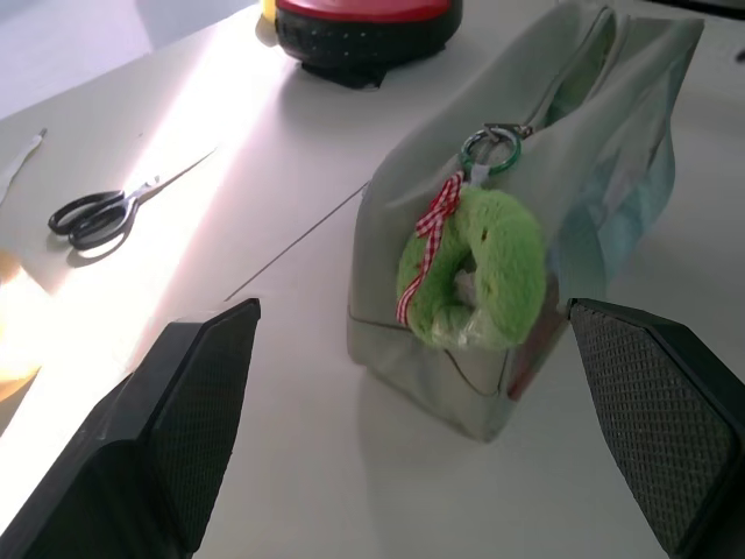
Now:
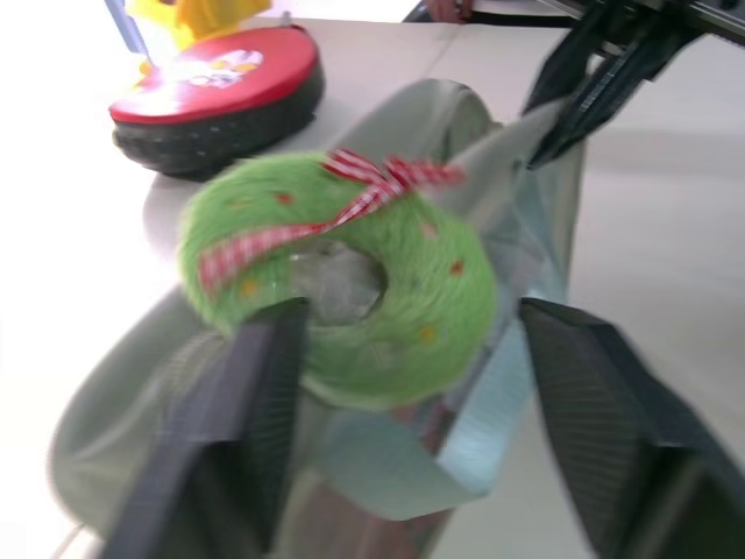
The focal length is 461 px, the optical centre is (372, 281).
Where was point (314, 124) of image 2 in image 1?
[445, 55]
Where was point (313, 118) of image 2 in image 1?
[444, 48]
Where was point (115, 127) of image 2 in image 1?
[278, 14]
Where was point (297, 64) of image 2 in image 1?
out of view
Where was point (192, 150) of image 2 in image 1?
[338, 49]
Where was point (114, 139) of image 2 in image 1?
[274, 25]
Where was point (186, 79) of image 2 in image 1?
out of view
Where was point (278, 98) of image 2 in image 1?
[422, 20]
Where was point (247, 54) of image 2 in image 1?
out of view
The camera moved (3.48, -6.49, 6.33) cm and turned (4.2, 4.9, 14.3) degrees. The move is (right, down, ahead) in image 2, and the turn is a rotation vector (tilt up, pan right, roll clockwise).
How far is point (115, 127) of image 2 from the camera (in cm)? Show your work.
Same point in image 1: (278, 14)
Lens distortion: small
With the camera's turn undone = (278, 14) rotated by (-4.2, -4.9, -14.3) degrees = (182, 86)
Disparity in x = 182 - 115 = 67 px
Pixels from centre = 182 - 372 = -190 px
Depth = (focal length · move right - pixels from centre · move ahead) / disparity = (461 · 3.48 - (-190) · 6.33) / 67 = (1604.28 - (-1202.7)) / 67 = 2806.98 / 67 = 41.9 cm
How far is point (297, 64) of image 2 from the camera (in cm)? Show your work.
Same point in image 1: out of view, so can't triangulate
Depth by eye ≈ 44.9 cm
